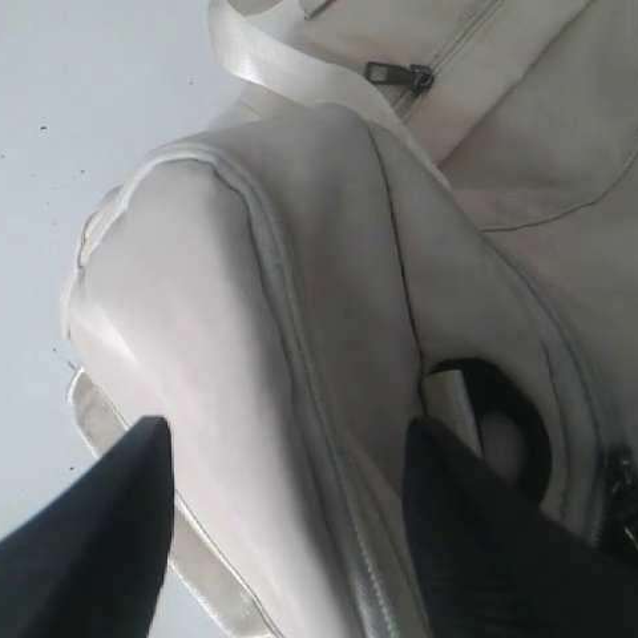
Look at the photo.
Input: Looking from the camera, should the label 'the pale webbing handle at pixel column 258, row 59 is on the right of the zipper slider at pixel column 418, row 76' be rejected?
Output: Yes
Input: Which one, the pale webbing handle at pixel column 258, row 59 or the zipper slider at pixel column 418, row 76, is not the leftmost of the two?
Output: The zipper slider
